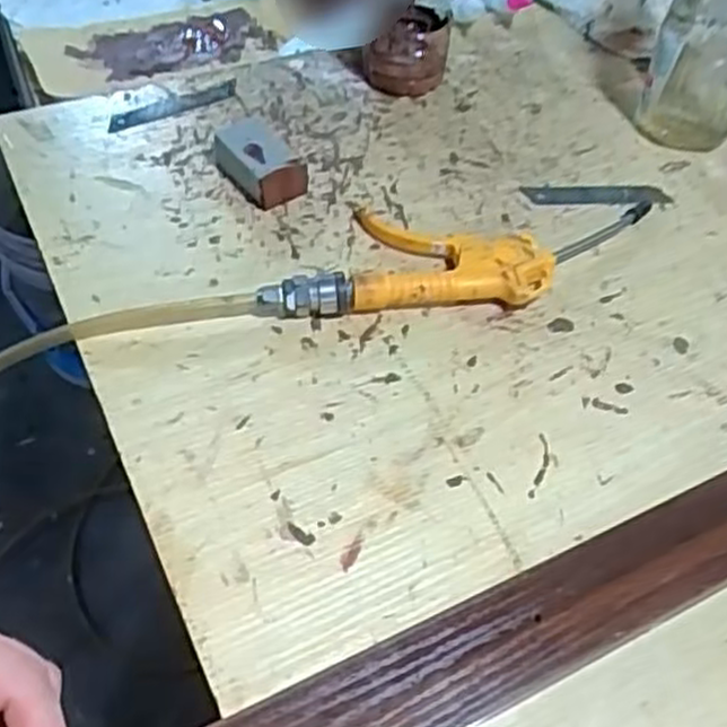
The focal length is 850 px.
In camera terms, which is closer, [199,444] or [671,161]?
[199,444]

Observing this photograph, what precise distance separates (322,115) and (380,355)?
0.219m

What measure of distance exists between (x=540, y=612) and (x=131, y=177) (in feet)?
1.219

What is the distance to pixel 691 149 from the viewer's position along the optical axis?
61.7cm

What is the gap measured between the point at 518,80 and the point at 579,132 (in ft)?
0.229

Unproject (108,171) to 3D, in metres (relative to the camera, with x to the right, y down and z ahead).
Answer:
(-0.166, -0.125, 0.553)

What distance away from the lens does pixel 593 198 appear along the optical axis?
57.4cm

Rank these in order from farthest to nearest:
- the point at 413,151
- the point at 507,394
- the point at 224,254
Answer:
1. the point at 413,151
2. the point at 224,254
3. the point at 507,394

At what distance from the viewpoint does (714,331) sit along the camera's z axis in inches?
19.82

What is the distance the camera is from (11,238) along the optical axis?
1.254 meters

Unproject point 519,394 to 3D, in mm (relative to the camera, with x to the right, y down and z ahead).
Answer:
(85, 17, 464)

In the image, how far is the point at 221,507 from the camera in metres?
0.410

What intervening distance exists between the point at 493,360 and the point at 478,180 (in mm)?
156

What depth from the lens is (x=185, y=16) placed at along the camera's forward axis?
68.8 cm

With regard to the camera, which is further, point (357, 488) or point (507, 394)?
point (507, 394)

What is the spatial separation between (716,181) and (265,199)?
31.5cm

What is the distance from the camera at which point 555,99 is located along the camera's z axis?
0.636 metres

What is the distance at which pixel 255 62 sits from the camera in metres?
0.642

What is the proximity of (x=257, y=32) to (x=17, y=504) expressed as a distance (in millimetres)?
1003

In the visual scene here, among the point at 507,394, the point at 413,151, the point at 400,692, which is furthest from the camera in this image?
the point at 413,151

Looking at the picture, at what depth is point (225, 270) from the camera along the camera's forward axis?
509 millimetres

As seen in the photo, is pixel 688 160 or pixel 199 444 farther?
pixel 688 160

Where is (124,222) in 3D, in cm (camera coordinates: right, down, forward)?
(-14.8, -8.7, 52.7)
